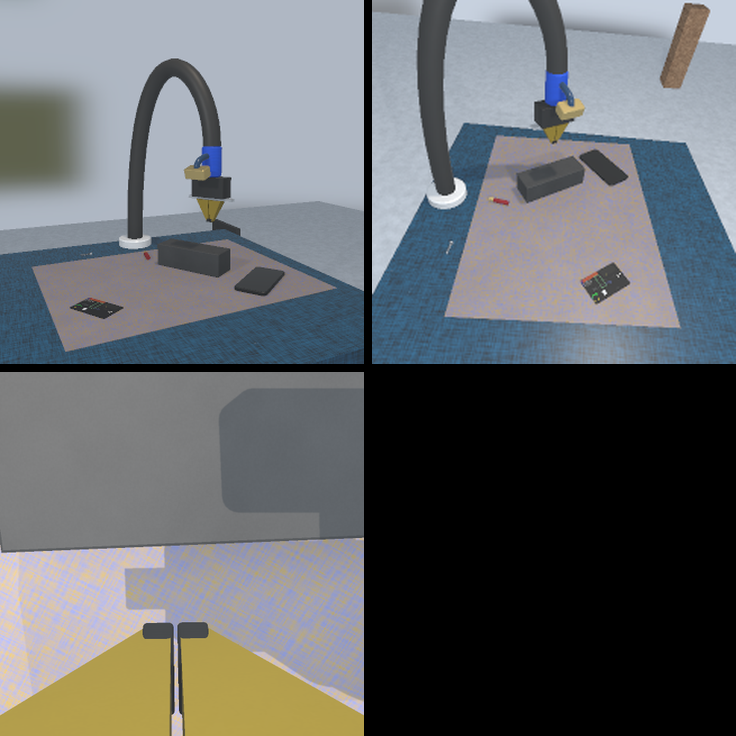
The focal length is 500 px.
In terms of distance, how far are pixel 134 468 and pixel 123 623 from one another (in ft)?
0.31

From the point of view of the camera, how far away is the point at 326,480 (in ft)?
0.53

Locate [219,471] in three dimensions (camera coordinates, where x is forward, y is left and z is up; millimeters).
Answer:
(161, -12, 26)

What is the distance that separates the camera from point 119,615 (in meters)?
0.23

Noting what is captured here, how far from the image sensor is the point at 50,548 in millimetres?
167

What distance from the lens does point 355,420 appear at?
0.16 metres

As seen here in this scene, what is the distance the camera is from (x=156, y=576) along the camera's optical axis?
0.23 m

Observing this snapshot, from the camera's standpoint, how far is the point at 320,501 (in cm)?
16.4

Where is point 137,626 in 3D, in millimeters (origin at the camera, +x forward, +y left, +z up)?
(232, 21, -33)

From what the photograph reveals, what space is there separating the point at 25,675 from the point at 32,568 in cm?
5.4

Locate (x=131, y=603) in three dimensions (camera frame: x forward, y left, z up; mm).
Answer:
(229, 23, -23)

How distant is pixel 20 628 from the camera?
0.23 m

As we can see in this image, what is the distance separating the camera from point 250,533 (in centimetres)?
16.7

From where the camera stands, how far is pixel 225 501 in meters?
0.16
